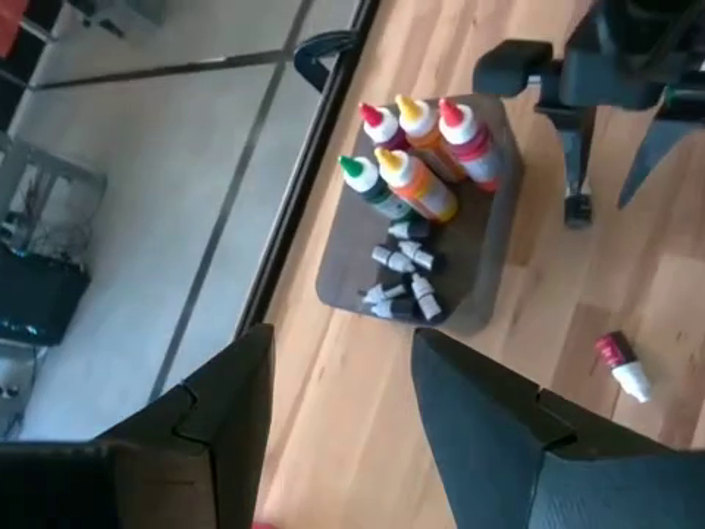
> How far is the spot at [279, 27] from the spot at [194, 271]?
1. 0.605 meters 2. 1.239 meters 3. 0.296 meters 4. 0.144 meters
2.
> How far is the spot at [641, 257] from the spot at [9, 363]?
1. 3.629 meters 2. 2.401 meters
1.
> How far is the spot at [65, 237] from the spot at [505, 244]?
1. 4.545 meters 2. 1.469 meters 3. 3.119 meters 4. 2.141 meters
3.
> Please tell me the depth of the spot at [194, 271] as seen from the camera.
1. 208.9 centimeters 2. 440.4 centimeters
1.
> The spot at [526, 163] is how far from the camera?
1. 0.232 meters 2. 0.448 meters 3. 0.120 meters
2.
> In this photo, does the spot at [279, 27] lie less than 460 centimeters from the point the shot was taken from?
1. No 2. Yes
2.
